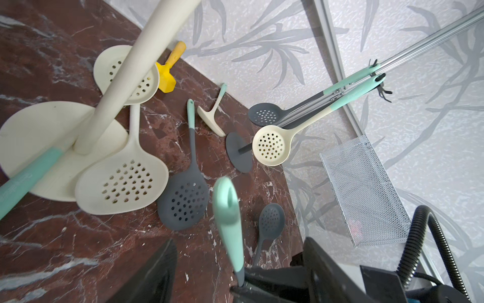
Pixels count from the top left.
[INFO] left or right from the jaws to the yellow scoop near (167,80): left
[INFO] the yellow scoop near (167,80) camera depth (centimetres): 41.6
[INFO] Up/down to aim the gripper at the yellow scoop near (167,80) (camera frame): up
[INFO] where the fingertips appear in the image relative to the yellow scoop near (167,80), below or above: below
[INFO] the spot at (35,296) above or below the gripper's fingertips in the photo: below
